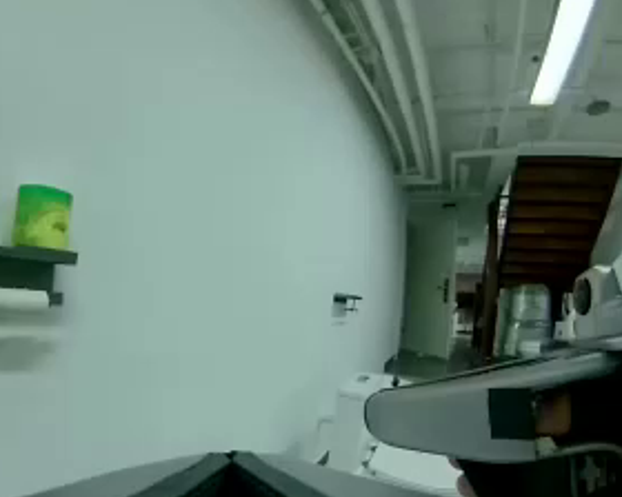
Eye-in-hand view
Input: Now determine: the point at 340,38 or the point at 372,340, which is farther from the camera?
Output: point at 372,340
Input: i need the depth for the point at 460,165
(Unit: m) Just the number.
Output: 4.16
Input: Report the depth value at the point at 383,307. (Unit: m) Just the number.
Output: 3.02
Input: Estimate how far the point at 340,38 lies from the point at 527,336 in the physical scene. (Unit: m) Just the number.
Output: 3.60
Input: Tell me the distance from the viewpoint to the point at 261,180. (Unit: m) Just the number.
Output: 1.15
